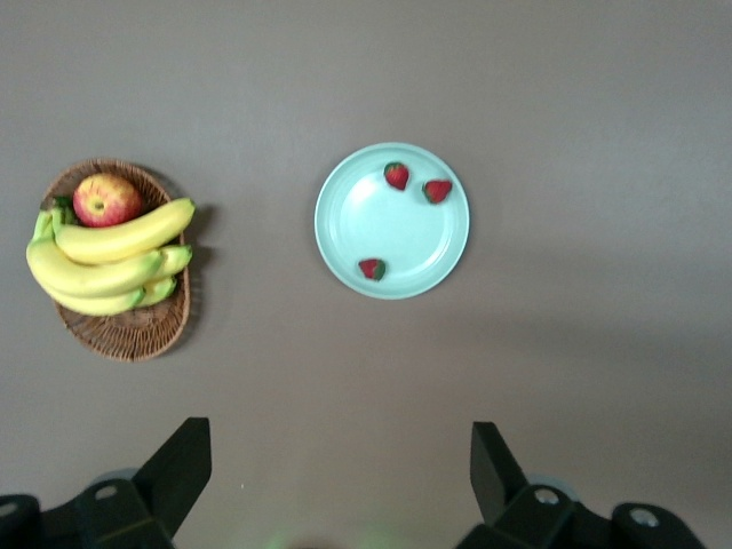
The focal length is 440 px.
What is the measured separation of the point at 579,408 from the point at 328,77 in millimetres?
568

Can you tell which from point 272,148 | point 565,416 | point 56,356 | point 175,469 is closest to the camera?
point 175,469

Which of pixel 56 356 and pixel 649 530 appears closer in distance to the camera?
pixel 649 530

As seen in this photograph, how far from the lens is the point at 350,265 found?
599 millimetres

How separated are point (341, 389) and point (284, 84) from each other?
0.426 meters

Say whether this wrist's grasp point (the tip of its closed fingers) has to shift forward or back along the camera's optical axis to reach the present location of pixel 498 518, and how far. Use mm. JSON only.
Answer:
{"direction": "back", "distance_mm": 70}

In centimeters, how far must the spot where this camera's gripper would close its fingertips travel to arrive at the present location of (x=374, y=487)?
57.0

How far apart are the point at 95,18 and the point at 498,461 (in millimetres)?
714

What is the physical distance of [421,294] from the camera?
61.2cm

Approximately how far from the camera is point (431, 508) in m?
0.672

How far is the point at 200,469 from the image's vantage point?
14.3 centimetres

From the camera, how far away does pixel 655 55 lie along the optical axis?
1.756ft

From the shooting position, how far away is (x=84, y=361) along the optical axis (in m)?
0.669

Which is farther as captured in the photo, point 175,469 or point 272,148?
point 272,148

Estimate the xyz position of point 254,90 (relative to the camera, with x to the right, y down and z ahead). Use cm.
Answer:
(-15.0, -24.6, 57.6)

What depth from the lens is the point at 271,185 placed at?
0.598 m

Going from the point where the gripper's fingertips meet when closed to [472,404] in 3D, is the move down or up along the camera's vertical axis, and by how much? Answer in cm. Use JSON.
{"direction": "down", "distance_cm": 11.7}

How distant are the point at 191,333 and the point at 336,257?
0.815 ft

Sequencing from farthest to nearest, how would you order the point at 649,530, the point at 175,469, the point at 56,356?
the point at 56,356, the point at 175,469, the point at 649,530

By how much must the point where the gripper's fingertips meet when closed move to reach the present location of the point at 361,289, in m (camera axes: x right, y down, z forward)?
(0.000, -0.048, 0.429)

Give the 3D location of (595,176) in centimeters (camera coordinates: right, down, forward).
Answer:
(29.0, -13.2, 56.6)

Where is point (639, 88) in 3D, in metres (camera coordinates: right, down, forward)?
(0.334, -0.236, 0.543)

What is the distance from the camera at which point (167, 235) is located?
551 millimetres

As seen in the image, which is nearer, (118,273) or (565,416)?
(118,273)

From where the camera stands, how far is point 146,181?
577 mm

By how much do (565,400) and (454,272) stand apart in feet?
0.800

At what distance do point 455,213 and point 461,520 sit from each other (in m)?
0.467
